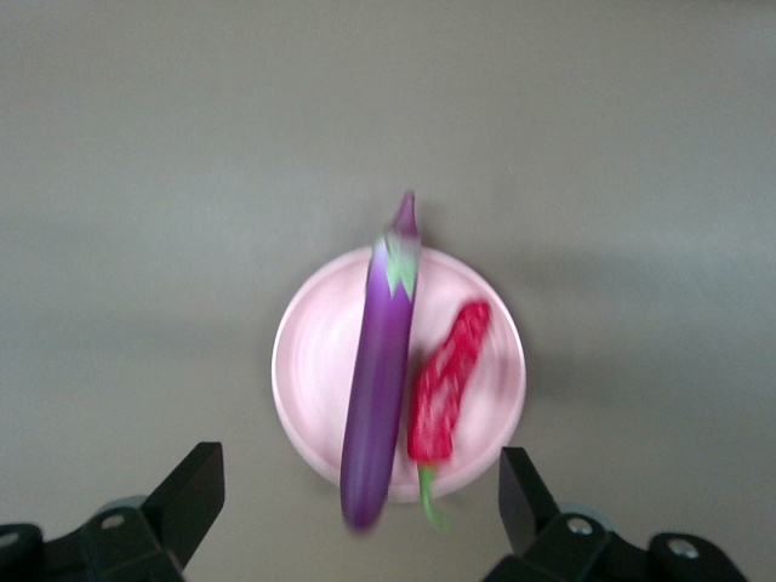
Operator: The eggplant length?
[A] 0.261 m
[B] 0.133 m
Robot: [A] 0.261 m
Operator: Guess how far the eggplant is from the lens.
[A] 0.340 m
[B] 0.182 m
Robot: [A] 0.340 m
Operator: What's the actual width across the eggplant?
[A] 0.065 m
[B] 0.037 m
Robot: [B] 0.037 m
